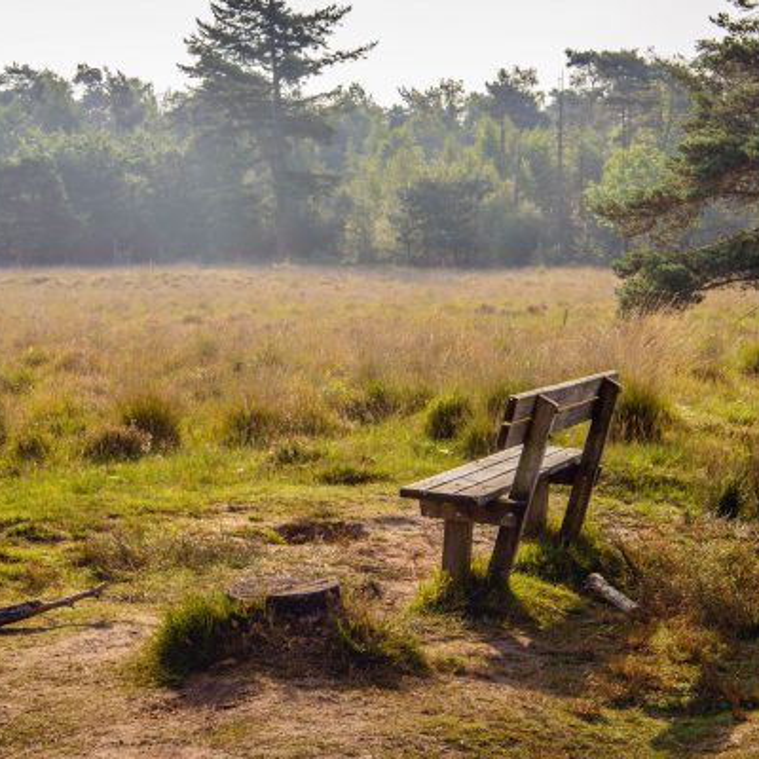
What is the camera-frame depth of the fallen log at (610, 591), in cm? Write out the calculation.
Edge pixels: (586, 575), (633, 612)
True span parallel to the image plane ≈ 33.0 cm
Apparent span = √((633 - 586)² + (612 - 575)²) = 60 px
Focal length ≈ 1040 px
Depth = focal length × true span / apparent span = 1040 × 33.0 / 60 = 572.0 cm
